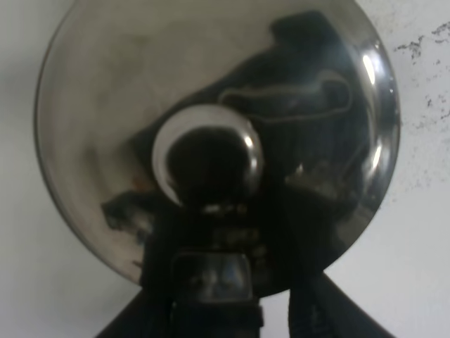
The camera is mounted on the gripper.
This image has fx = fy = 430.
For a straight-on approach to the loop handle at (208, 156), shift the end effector 0.8 cm left and 4.1 cm up.
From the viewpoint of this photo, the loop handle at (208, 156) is 9.8 cm away.
